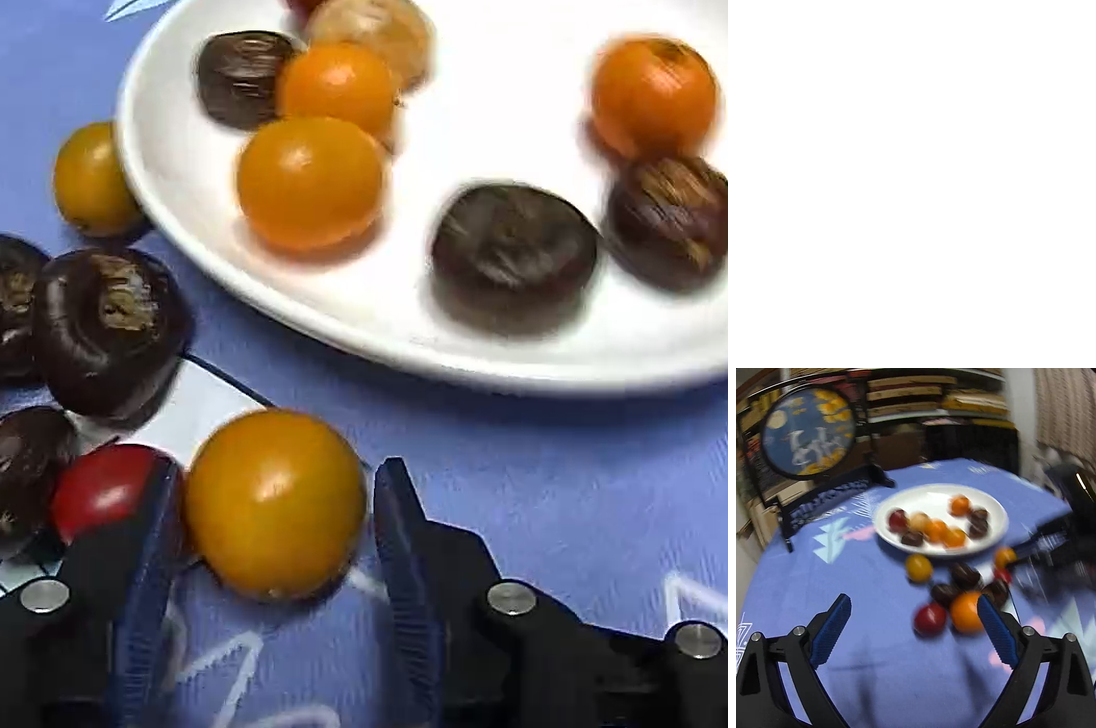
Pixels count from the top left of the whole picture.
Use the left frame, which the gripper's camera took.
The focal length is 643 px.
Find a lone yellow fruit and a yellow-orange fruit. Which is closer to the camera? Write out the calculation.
Lone yellow fruit: at (94, 179), depth ≈ 18.8 cm
Yellow-orange fruit: at (276, 503), depth ≈ 11.1 cm
Depths: 11.1 < 18.8
Answer: yellow-orange fruit
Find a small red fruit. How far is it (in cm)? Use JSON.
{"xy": [109, 491], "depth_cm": 12.5}
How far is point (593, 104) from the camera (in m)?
0.175
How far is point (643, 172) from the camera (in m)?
0.146
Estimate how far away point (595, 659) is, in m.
0.063
